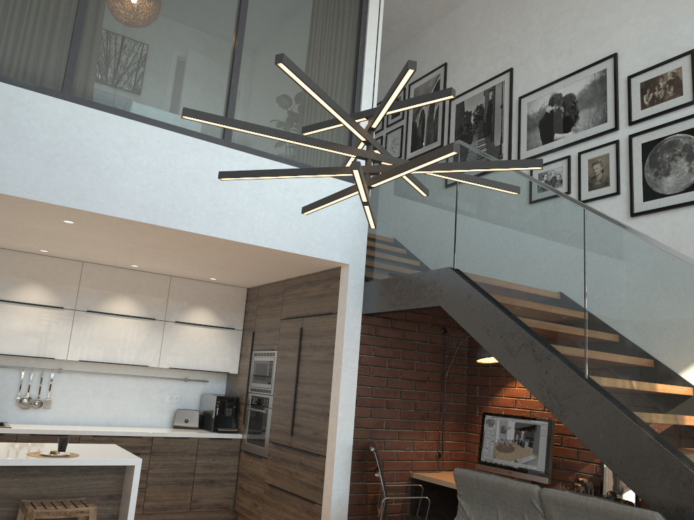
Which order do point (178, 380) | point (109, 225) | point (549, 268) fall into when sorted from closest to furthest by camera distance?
point (549, 268), point (109, 225), point (178, 380)

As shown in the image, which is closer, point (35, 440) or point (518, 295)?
point (518, 295)

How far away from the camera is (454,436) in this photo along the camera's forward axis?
535 centimetres

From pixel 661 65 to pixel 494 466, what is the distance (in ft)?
10.8

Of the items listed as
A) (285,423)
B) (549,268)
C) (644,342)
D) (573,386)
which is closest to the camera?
(644,342)

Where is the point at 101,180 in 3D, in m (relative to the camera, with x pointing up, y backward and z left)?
(0.53, -3.99, 1.63)

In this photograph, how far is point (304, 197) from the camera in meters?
4.83

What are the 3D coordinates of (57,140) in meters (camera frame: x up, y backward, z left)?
(0.77, -3.88, 1.87)

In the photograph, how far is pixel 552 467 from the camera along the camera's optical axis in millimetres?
4607

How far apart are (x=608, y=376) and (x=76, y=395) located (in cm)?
496

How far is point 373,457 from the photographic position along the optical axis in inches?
191

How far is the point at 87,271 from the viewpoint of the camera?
5822 millimetres

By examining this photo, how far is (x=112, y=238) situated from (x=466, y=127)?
3.56 metres

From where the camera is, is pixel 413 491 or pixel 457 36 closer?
pixel 413 491

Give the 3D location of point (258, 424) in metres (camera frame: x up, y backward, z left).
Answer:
(-1.93, -7.07, 1.04)

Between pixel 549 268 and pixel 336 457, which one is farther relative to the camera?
pixel 336 457

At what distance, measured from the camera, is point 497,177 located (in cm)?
399

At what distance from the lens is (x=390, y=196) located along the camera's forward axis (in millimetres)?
5014

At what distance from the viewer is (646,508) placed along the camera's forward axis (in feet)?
12.9

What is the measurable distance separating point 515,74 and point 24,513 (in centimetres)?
520

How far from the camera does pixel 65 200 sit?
3858 mm

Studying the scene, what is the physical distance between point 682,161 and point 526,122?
157cm

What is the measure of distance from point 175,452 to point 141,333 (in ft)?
3.99
